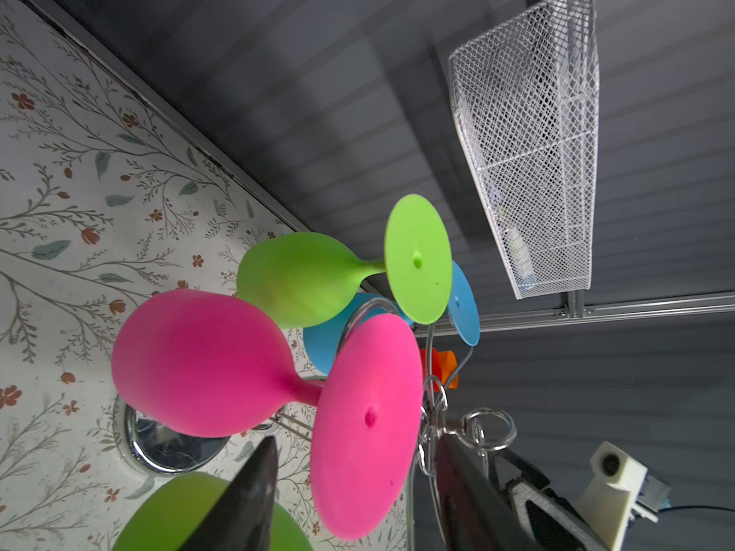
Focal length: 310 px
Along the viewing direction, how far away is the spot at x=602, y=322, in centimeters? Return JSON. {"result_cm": 82.7}
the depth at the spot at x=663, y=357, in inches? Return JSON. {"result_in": 29.0}
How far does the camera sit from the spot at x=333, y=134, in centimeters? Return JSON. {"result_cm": 45.9}
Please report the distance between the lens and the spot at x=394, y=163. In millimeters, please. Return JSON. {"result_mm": 495}
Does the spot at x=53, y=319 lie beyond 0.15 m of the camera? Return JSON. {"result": true}
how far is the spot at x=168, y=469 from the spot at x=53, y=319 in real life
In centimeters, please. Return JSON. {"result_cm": 18.4}
